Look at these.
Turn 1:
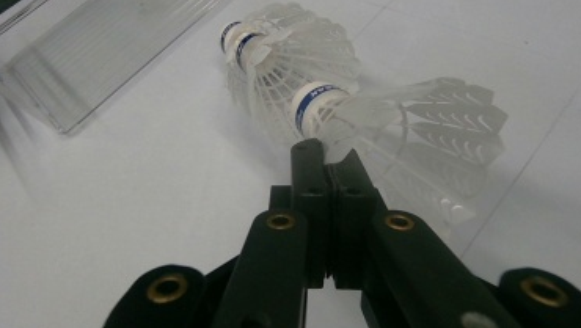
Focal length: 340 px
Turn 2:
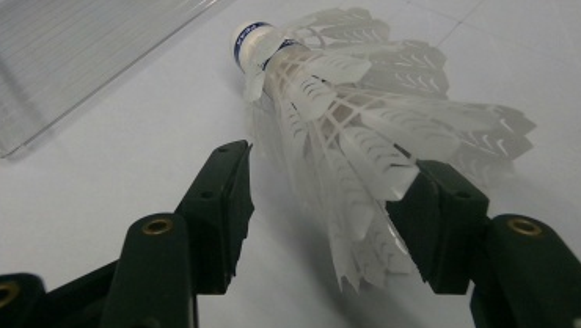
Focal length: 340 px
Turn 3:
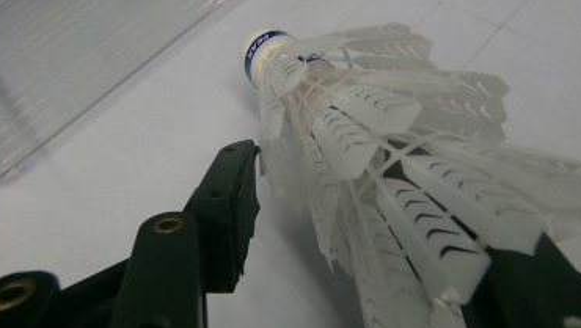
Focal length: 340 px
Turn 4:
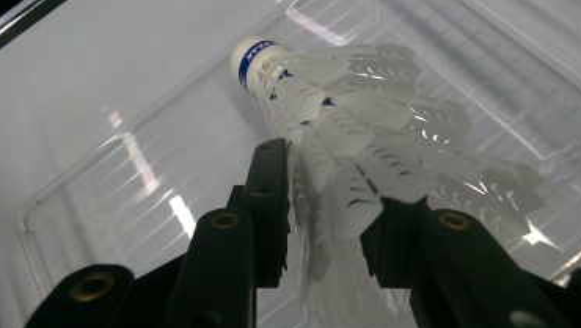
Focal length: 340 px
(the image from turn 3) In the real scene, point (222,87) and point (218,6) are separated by 61mm, point to point.
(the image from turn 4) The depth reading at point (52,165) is 192mm.
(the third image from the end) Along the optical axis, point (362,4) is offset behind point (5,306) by 135mm.
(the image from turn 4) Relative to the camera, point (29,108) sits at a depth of 209mm.
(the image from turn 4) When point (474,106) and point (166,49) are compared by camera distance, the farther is point (166,49).
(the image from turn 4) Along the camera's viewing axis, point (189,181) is 168mm out.
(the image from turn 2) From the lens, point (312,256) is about 125mm away.
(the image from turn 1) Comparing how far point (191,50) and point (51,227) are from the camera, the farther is point (191,50).
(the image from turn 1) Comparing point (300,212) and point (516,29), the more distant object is point (516,29).
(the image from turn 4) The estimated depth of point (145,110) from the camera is 187mm.
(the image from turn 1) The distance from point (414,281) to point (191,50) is 248mm.
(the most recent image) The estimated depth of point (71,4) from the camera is 230mm.
